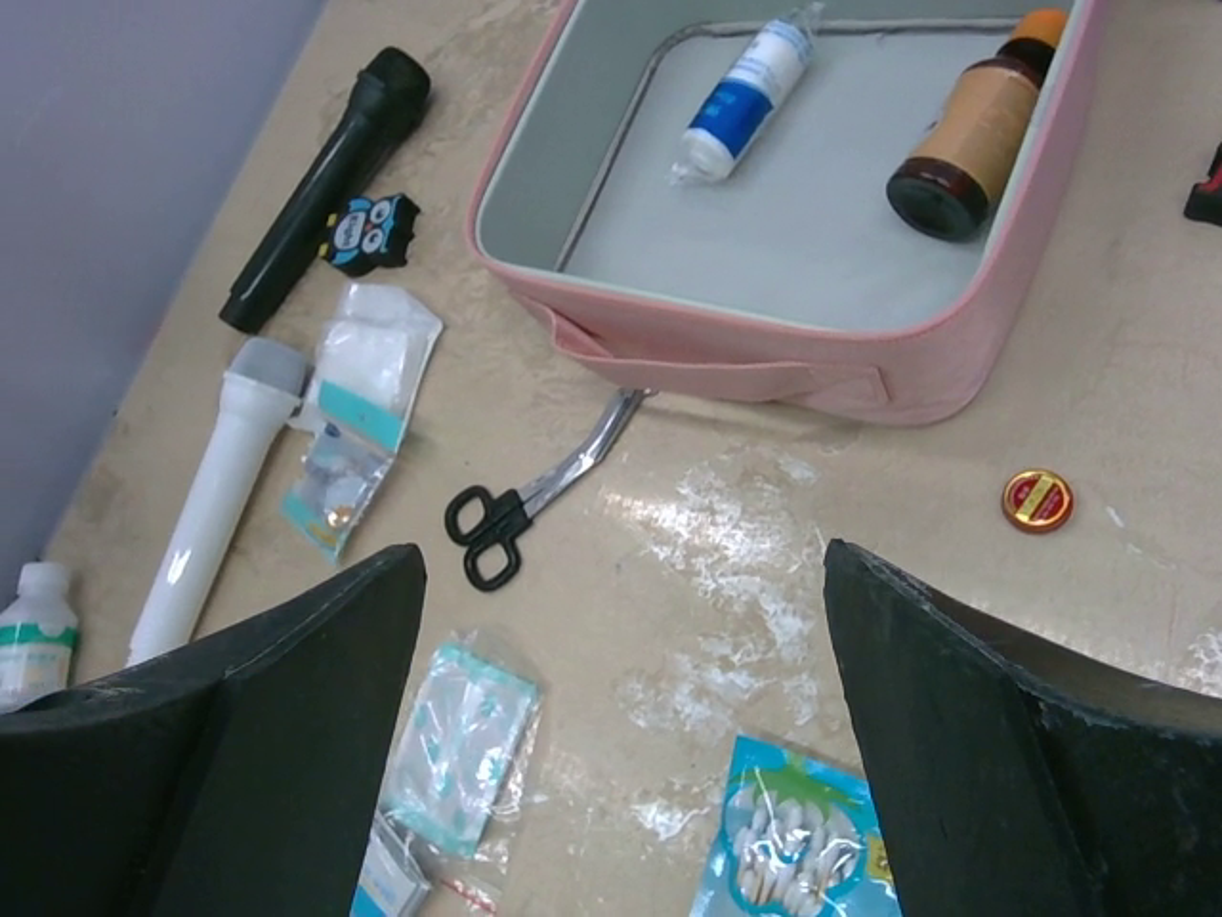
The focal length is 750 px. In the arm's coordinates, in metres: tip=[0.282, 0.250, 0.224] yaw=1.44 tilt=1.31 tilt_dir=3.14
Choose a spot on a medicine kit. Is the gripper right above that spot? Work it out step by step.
Medicine kit: at (774, 281)
Going straight down, the gripper lands at: (830, 684)
Gap right in the picture ≈ -0.004 m
Gap up in the picture ≈ 0.197 m
Picture right, in the arm's axes = (cos(yaw), sin(yaw)) = (cos(1.44), sin(1.44)) = (0.130, 0.991)
Picture up, in the arm's axes = (-sin(yaw), cos(yaw)) = (-0.991, 0.130)
Move = gap right × picture right + gap up × picture up = -0.004 × (0.130, 0.991) + 0.197 × (-0.991, 0.130) = (-0.196, 0.022) m
New position = tip + move = (0.282, 0.250) + (-0.196, 0.022) = (0.086, 0.272) m
Distance to move = √((-0.196)² + 0.022²) = 0.197 m
Lined up (within 0.02 m)? 0.197 ≥ 0.02, so no
